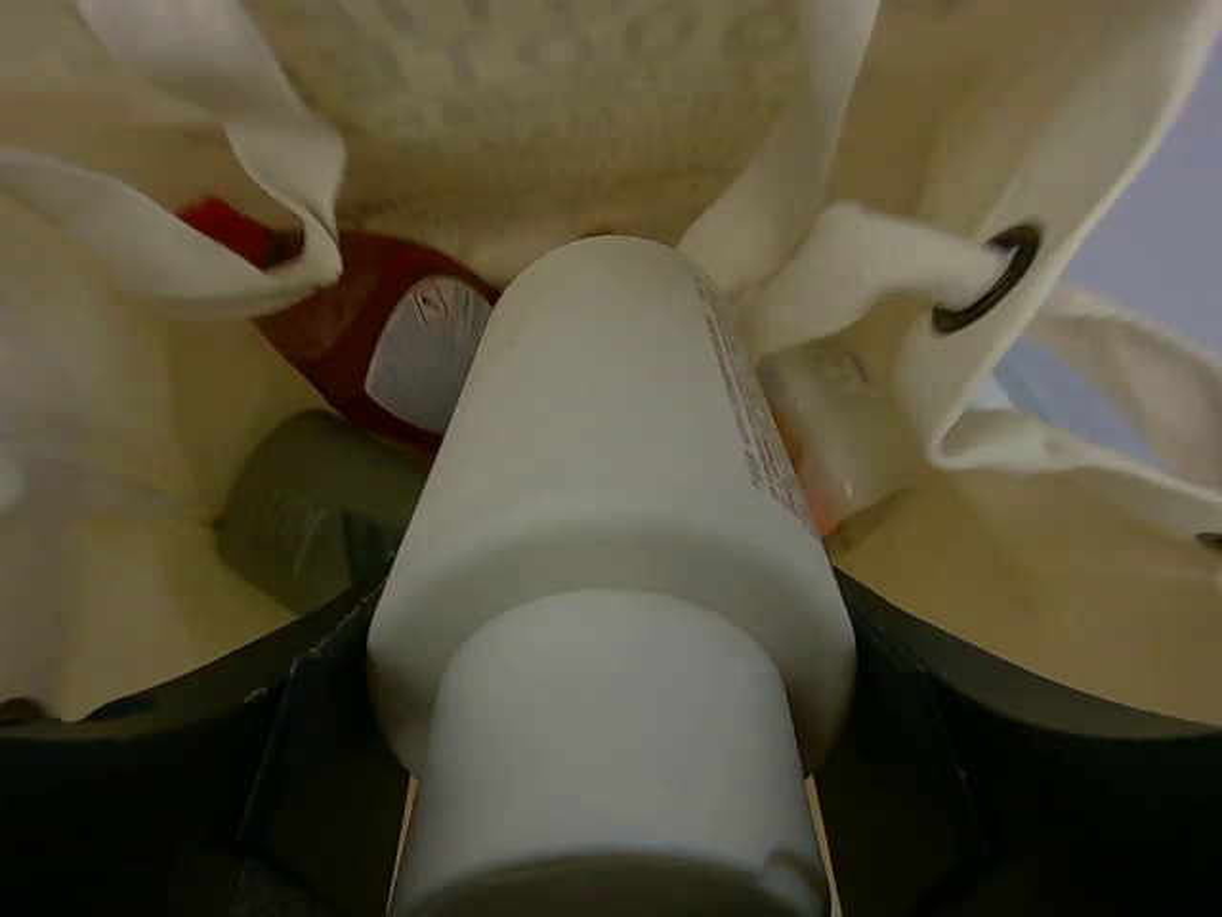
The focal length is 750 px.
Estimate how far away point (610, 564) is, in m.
0.09
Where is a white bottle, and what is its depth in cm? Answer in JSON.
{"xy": [608, 621], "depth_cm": 8.6}
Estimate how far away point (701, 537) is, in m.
0.09
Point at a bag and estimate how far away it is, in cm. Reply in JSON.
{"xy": [489, 109], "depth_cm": 18.9}
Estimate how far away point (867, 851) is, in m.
0.10
